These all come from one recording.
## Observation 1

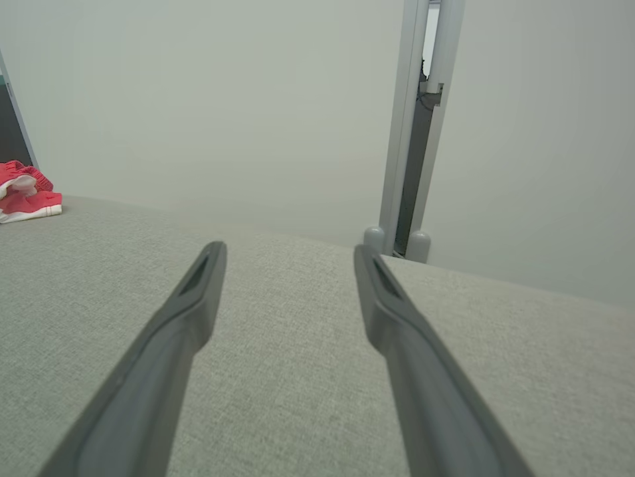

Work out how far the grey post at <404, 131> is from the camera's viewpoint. ~56.4 centimetres
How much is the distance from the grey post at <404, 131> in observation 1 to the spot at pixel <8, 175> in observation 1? ~57.5 centimetres
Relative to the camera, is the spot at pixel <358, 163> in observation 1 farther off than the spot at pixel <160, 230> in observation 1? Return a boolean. true
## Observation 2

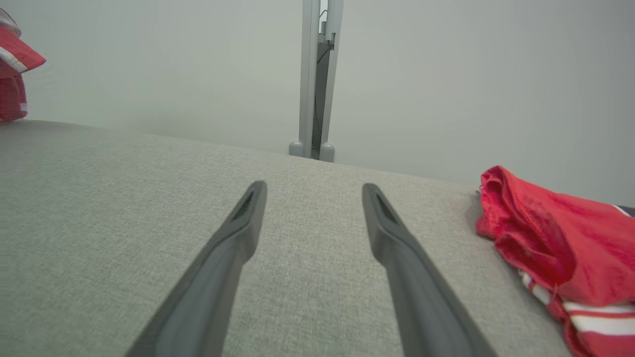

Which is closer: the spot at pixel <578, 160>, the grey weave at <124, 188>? the grey weave at <124, 188>
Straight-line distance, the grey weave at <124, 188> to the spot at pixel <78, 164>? ~9.1 centimetres
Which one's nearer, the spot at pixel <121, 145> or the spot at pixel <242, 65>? the spot at pixel <121, 145>
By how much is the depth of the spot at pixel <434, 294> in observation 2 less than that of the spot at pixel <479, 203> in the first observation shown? 50.8 centimetres
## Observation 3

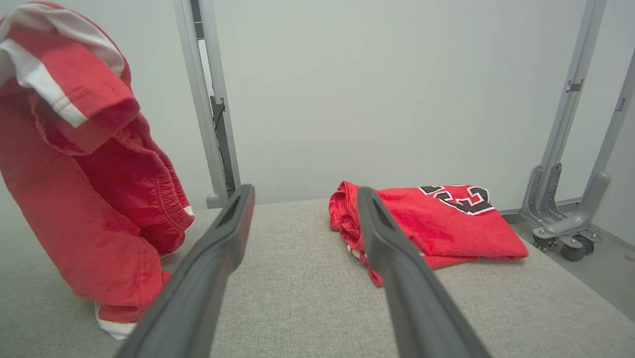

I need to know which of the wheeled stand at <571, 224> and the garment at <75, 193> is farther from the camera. the wheeled stand
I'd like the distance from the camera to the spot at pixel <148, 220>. ~23.4 centimetres
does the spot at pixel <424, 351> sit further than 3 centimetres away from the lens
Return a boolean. true
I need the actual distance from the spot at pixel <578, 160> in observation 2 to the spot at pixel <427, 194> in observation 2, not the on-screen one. ~55.7 centimetres
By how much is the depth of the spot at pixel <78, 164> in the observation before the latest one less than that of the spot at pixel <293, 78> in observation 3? 40.6 centimetres
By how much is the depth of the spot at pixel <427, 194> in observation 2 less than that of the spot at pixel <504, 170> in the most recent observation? 55.6 centimetres
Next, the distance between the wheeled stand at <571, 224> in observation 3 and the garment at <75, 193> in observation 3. ~111.5 centimetres
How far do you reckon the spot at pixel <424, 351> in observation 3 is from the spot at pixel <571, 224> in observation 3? ~102.5 centimetres
